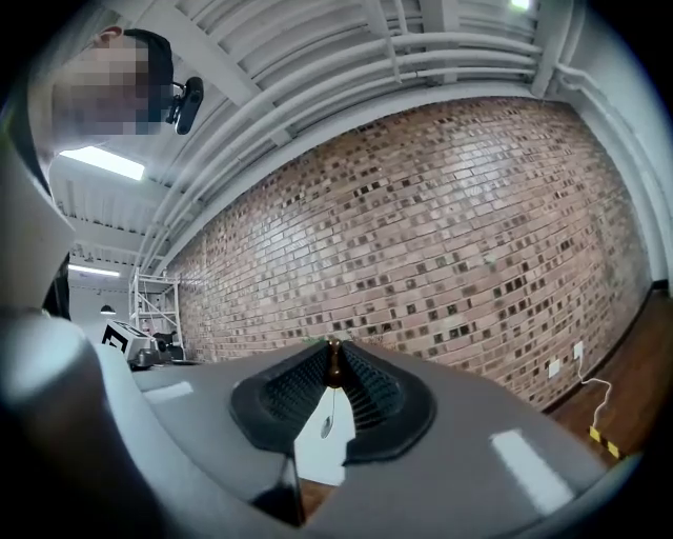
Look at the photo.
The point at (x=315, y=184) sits 1034 mm from the camera.
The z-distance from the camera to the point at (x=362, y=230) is 873 mm.
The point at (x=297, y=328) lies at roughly 934 mm from the camera.
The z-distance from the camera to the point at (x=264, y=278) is 1080 mm.
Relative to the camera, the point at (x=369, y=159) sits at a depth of 916 mm.
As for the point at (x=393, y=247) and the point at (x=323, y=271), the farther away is the point at (x=323, y=271).
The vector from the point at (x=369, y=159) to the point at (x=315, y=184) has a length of 401 mm.
